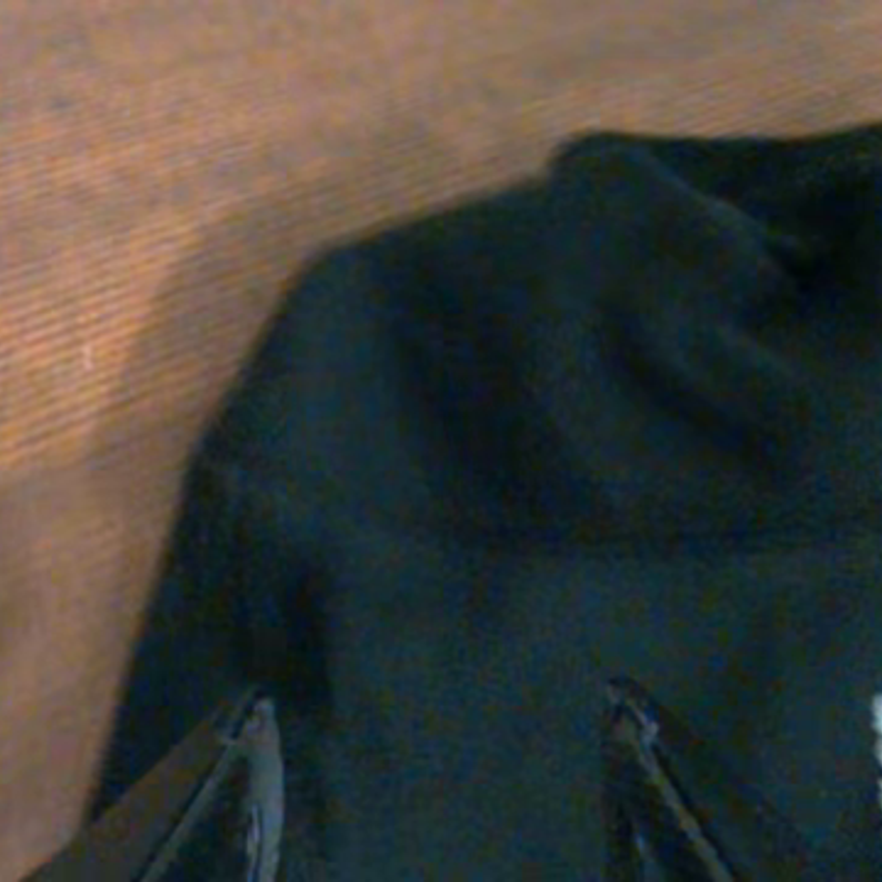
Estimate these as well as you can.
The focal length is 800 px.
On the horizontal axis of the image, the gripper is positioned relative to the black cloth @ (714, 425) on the left.
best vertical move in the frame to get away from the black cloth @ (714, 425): down
